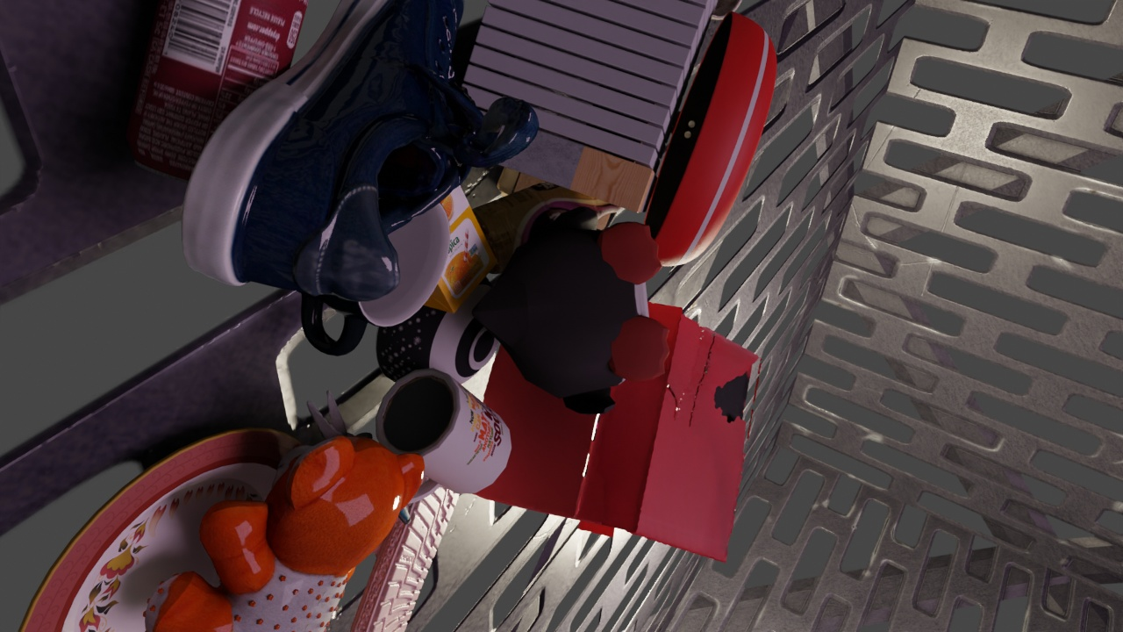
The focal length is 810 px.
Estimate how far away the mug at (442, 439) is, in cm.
64.4
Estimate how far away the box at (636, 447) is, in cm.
75.5
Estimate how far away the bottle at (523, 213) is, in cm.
70.4
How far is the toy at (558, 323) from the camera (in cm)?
66.6
